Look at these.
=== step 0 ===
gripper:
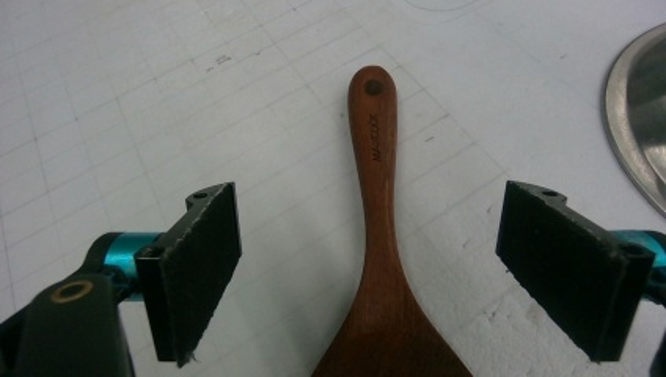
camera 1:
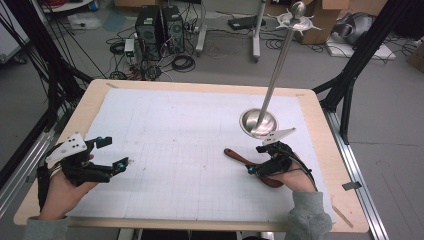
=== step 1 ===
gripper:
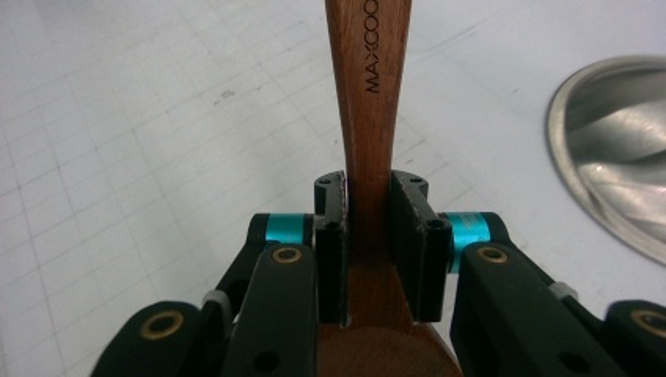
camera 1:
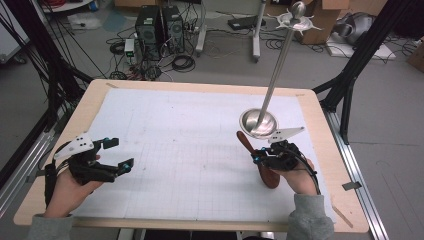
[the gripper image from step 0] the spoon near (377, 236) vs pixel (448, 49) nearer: spoon near (377, 236)
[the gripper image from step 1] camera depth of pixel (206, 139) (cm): 21
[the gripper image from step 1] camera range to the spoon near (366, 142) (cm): 9
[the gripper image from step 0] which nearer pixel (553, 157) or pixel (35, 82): pixel (553, 157)
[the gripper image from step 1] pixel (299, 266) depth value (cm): 7
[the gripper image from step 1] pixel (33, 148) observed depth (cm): 22
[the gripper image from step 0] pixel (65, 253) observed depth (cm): 16
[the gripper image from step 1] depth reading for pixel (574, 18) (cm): 24
